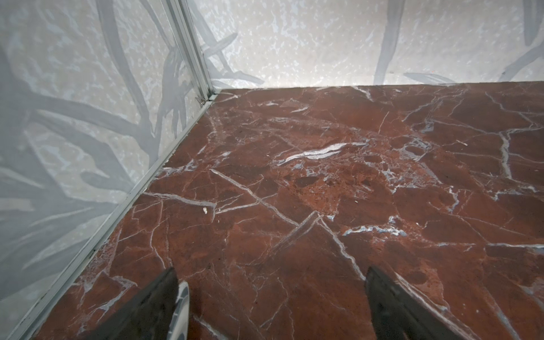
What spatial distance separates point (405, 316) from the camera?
66mm

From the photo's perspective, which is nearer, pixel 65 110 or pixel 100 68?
pixel 65 110

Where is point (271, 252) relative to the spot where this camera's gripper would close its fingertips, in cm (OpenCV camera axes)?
(0.1, 2.1, 8.3)

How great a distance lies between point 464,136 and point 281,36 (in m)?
0.335

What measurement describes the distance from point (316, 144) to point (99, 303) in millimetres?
276

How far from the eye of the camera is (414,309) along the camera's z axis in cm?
6.5

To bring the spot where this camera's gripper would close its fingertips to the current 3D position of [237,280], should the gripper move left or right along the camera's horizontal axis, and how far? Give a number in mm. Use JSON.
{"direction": "left", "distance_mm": 28}

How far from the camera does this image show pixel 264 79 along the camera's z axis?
440 mm

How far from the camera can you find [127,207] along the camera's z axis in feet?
0.770

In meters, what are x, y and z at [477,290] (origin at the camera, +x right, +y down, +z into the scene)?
(0.153, 0.083, 0.140)

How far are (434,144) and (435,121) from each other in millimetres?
53

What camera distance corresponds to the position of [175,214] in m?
0.219

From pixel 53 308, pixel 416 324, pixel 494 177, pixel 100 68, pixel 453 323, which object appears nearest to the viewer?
pixel 416 324

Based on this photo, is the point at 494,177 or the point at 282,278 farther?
the point at 494,177

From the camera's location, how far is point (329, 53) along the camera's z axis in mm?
377

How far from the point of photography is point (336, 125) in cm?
29.4

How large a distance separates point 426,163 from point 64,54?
0.452 m

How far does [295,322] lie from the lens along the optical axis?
0.462ft

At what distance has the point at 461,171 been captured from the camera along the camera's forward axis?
21.1 cm

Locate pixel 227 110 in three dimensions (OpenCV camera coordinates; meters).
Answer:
(-0.084, -0.107, 0.367)

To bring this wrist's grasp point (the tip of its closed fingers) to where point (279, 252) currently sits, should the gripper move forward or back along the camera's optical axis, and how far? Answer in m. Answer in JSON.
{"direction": "forward", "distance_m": 0.083}

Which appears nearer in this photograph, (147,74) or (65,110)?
(65,110)

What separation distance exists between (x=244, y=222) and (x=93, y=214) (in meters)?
0.237

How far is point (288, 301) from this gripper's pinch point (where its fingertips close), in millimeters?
74

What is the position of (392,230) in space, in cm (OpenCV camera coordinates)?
(11.3, 5.3, 17.7)

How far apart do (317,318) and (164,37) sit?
1.552ft

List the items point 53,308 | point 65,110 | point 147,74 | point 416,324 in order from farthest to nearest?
1. point 147,74
2. point 65,110
3. point 53,308
4. point 416,324
